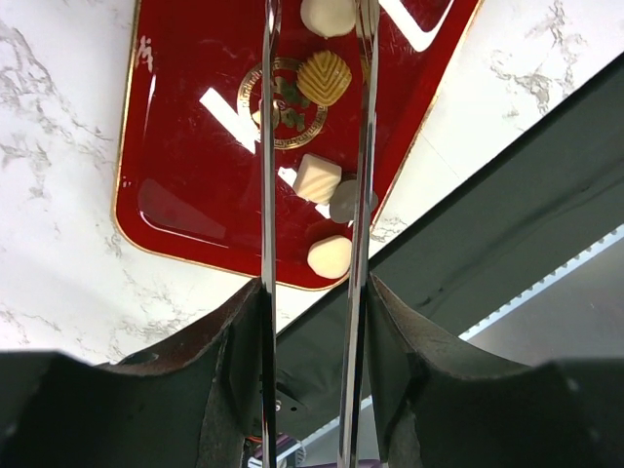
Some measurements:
Question: Could you work out the 3D offset from the gripper's fingertips to the cream heart? Three numbers please, in centimetres, along the camera axes: x right, y up, z backward.
Answer: (1.1, 0.4, -12.4)

Question: In centimetres, how far is the cream square from the fingertips along x, y and z, given camera axes x right, y up, z backward? Positive values mean it lies in that axis's positive direction from the fingertips.
Answer: (0.1, 5.5, -9.6)

